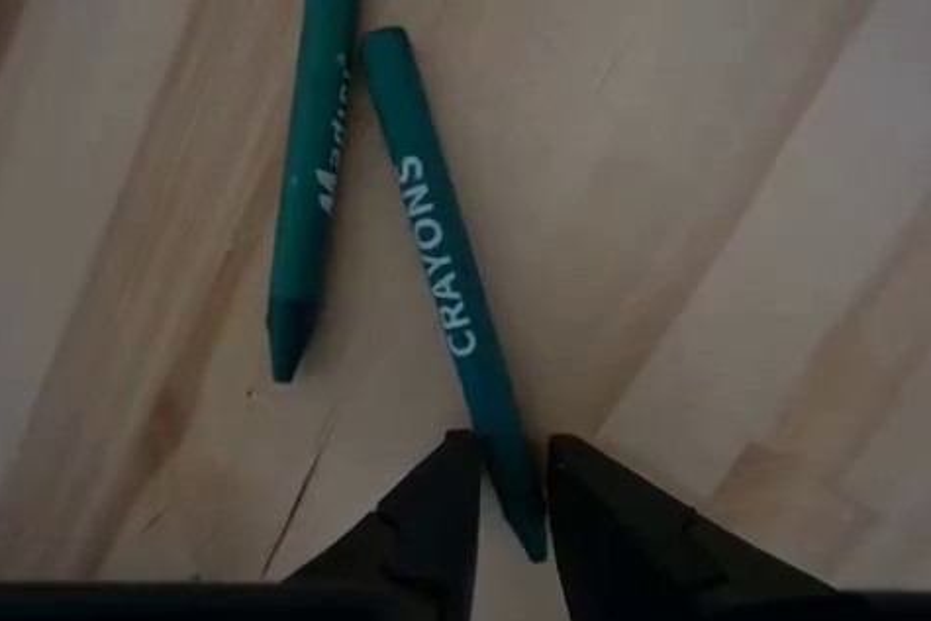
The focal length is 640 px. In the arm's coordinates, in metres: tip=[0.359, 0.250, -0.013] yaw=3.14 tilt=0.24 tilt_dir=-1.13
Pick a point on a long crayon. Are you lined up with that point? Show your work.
Long crayon: pixel (445, 294)
Where the gripper would land: (525, 468)
Error right in the picture ≈ -0.012 m
Error up in the picture ≈ 0.030 m
Picture right, in the arm's axes = (cos(yaw), sin(yaw)) = (cos(3.14), sin(3.14)) = (-1.000, 0.002)
Picture up, in the arm's axes = (-sin(yaw), cos(yaw)) = (-0.002, -1.000)
Move = error right × picture right + error up × picture up = -0.012 × (-1.000, 0.002) + 0.030 × (-0.002, -1.000) = (0.012, -0.030) m
Target = tip + move = (0.359, 0.250) + (0.012, -0.030) = (0.371, 0.220) m
Distance to move = √(0.012² + (-0.030)²) = 0.032 m
Lined up (within 0.02 m)? 0.032 ≥ 0.02, so no
